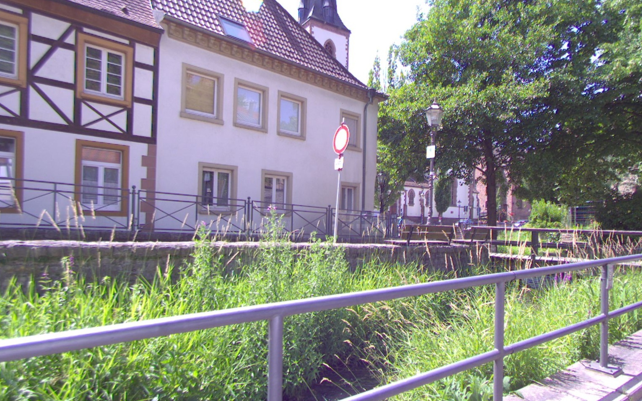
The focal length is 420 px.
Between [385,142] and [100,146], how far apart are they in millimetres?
11873

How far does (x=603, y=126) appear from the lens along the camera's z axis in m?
18.9

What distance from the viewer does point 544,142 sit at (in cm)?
2118

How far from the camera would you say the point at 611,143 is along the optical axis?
18.2 meters

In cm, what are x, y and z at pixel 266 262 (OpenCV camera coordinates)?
(-70, 76, 532)

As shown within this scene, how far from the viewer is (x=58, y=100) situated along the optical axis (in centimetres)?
1089

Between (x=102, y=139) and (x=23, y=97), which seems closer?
(x=23, y=97)

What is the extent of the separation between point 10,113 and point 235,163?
5971mm

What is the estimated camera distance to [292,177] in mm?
15691

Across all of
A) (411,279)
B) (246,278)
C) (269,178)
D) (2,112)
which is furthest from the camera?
(269,178)

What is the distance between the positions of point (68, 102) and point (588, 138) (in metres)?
22.2

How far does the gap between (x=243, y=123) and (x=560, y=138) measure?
1533cm

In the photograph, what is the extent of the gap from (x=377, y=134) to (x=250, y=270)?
631 inches

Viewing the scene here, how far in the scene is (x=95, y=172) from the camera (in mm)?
11625

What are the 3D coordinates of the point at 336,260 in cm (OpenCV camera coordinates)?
(24, 88, 626)

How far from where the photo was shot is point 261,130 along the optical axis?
1479 cm

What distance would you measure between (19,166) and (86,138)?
164 centimetres

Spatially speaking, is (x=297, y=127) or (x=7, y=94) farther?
(x=297, y=127)

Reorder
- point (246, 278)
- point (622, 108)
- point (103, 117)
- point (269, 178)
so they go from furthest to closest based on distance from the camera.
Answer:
point (622, 108) → point (269, 178) → point (103, 117) → point (246, 278)

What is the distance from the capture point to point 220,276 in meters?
6.07

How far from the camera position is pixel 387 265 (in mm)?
7270

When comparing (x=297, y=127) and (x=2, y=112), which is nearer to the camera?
(x=2, y=112)

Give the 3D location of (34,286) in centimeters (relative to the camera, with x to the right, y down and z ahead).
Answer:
(-271, 78, 402)
